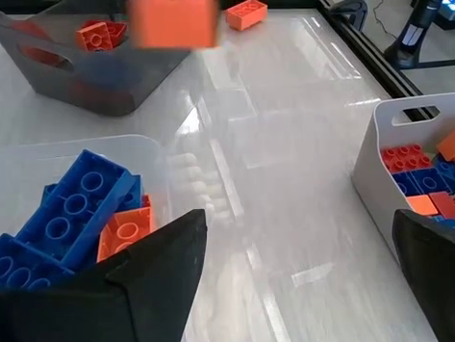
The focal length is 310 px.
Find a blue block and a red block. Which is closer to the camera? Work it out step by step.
Blue block: pixel (61, 230), depth ≈ 18.5 cm
Red block: pixel (447, 208), depth ≈ 26.9 cm
Compare the depths: 18.5 < 26.9
Closer: blue block
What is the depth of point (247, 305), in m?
0.232
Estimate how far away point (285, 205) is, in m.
0.293
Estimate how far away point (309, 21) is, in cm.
54.2
